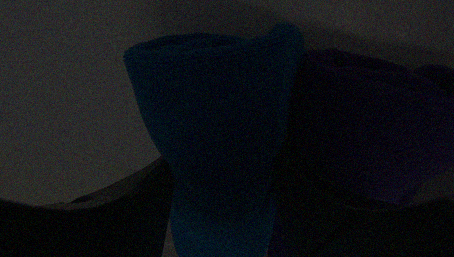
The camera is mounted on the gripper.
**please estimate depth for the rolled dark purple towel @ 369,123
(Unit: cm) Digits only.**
9.7

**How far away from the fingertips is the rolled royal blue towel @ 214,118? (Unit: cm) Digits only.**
5.8

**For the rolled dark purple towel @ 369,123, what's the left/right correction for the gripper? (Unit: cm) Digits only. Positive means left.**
-6.2

